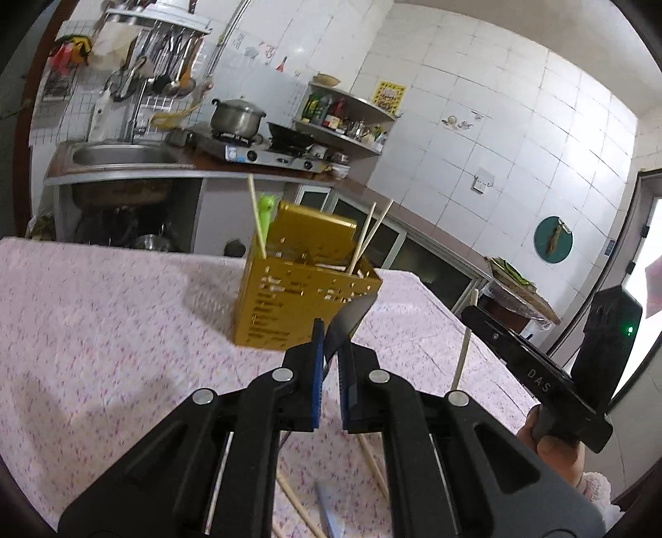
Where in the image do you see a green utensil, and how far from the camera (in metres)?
(265, 211), 0.282 metres

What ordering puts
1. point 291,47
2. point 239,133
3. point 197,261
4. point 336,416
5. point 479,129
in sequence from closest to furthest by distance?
1. point 336,416
2. point 197,261
3. point 239,133
4. point 291,47
5. point 479,129

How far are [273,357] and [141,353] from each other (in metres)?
0.161

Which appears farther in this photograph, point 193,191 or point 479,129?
point 479,129

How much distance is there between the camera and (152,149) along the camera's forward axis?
823mm

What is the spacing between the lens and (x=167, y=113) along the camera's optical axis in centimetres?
92.0

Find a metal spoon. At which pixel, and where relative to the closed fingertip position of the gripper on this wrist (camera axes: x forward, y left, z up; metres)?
(346, 321), offset (-0.008, -0.008, 0.007)

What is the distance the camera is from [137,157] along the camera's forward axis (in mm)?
686

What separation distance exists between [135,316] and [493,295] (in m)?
1.558

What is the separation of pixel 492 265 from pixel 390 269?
0.702m

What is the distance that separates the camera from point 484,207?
5.232 ft

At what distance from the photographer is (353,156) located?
205.3 cm

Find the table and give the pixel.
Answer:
(104, 311)

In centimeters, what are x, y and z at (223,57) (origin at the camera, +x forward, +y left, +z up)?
(96.6, 58.6, 113.0)

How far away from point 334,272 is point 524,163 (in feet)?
6.260

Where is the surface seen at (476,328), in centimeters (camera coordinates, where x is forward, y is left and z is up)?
(18.3, -12.1, -5.3)

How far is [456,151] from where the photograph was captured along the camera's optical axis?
1614 mm

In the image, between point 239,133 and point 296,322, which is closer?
point 296,322

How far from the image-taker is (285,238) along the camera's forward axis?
1.023 ft

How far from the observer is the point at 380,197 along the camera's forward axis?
1849 millimetres
